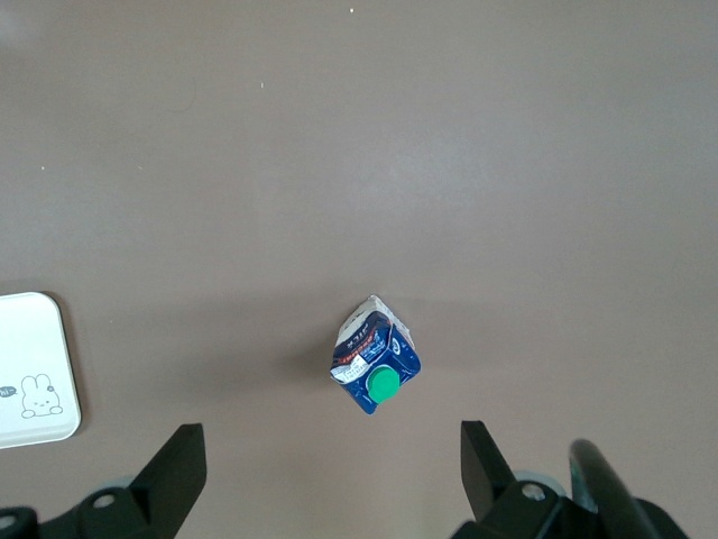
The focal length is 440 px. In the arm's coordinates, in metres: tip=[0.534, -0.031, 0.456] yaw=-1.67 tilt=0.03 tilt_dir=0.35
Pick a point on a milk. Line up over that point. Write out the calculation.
Milk: pixel (375, 368)
Spot straight below the gripper: (355, 283)
Offset right in the picture: about 0.022 m
Offset up in the picture: about -0.061 m
Picture right, in the arm's axes = (cos(yaw), sin(yaw)) = (cos(-1.67), sin(-1.67)) = (-0.099, -0.995)
Picture up, in the arm's axes = (-sin(yaw), cos(yaw)) = (0.995, -0.099)
Move = offset right * picture right + offset up * picture up = 0.022 * (-0.099, -0.995) + (-0.061) * (0.995, -0.099) = (-0.063, -0.016) m
New position = tip + move = (0.534, -0.031) + (-0.063, -0.016) = (0.471, -0.047) m
Distance to move = sqrt((-0.063)^2 + (-0.016)^2) = 0.065 m
Lined up already (within 0.02 m)? 0.065 >= 0.02, so no
